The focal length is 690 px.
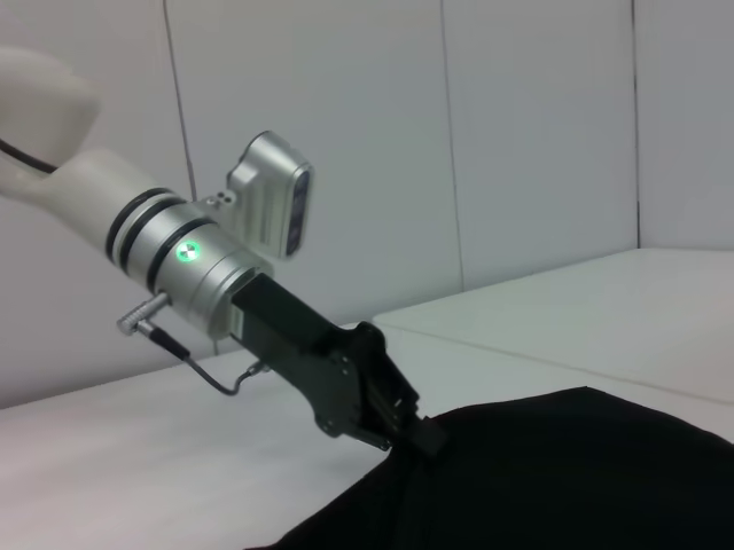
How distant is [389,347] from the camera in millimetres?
761

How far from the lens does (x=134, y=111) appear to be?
74.8 cm

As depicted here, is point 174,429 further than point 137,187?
Yes

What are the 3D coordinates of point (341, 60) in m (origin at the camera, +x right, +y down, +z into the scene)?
(-0.041, -0.272, 0.873)

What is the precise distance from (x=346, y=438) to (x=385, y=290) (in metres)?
0.44

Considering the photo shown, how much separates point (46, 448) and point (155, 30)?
44.4 cm

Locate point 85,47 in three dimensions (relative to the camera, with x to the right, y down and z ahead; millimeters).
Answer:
(-295, -235, 717)

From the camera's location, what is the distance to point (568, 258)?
1125 mm

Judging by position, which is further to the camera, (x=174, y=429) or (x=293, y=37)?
(x=293, y=37)

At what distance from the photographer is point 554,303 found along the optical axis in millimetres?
884

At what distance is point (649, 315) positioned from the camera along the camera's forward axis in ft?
2.55

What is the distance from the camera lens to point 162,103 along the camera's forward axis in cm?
76.2

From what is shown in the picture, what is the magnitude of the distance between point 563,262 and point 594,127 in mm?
222

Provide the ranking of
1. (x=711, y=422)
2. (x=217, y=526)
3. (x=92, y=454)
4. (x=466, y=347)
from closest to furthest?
(x=217, y=526), (x=711, y=422), (x=92, y=454), (x=466, y=347)

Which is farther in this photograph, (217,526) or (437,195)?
(437,195)

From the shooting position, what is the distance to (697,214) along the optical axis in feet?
3.64

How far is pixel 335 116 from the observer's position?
87.6 cm

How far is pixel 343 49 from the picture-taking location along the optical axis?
0.87 meters

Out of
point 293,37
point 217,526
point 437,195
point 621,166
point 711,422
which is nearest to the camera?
point 217,526

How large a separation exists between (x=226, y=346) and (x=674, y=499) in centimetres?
57.5

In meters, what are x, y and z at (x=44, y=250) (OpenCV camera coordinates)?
(-0.336, -0.027, 0.715)

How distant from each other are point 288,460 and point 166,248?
178mm

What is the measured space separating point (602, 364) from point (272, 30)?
1.733 feet
